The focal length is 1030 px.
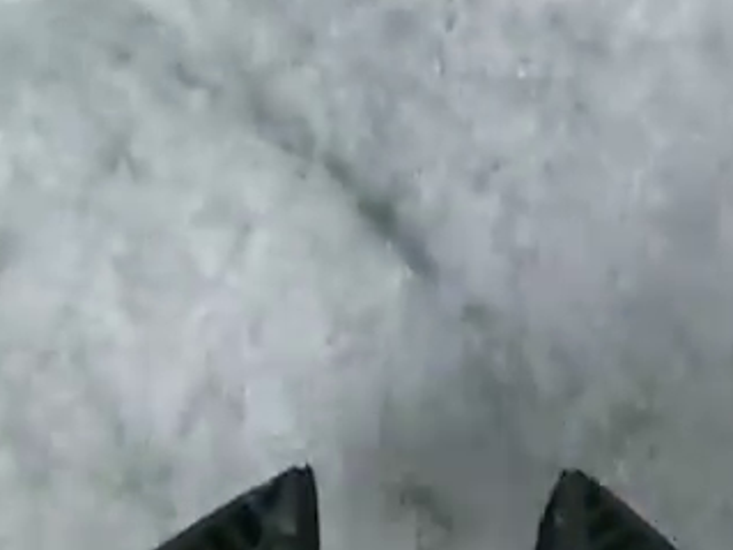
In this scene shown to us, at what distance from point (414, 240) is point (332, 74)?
22 mm

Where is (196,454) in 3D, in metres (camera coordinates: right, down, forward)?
(-0.022, 0.023, 0.131)

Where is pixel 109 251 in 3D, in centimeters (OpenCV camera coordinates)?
(-3.1, -0.3, 12.6)

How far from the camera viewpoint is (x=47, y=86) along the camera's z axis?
0.400ft

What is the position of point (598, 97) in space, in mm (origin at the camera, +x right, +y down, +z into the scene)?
(28, -21, 124)

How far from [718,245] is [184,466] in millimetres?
72

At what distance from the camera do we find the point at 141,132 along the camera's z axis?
123mm

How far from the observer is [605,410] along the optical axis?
0.13 m

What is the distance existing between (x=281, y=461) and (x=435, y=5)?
59 mm

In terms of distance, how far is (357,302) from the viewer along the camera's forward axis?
0.13 m

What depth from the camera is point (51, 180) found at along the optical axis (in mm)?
124

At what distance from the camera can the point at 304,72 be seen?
12.2 centimetres

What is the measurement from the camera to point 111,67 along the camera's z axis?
12.2 centimetres

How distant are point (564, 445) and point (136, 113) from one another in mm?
67

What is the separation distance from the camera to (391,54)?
12.2cm

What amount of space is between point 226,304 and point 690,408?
6.0 centimetres

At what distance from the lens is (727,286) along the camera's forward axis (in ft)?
0.42

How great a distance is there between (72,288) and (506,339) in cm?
5.4
